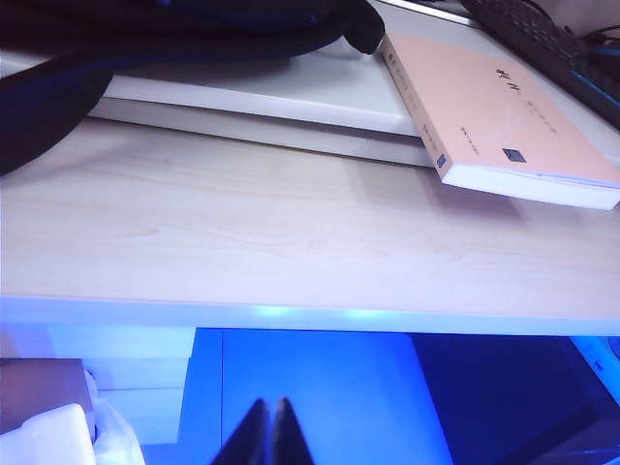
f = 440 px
> is pixel x=377, y=271 behind pixel x=401, y=26 depth-wise
(1) No
(2) Yes
(1)
> how far between pixel x=386, y=422 and pixel x=361, y=111
(1) 20.7 inches
(2) 33.2 inches
(2)
> Does the gap between the lens and pixel x=361, y=111 exceed 6 inches?
(1) Yes
(2) No
(1)
> Estimate depth: pixel x=111, y=294.
(1) 9.4 inches
(2) 6.6 inches
(1)
> Okay, pixel x=5, y=120 versus pixel x=416, y=205: which one's closer to the camera?
(1) pixel x=416, y=205
(2) pixel x=5, y=120
(2)
> depth of pixel x=386, y=422
(1) 75.9 inches
(2) 280.3 inches
(3) 39.5 inches
(4) 145.9 inches
(3)
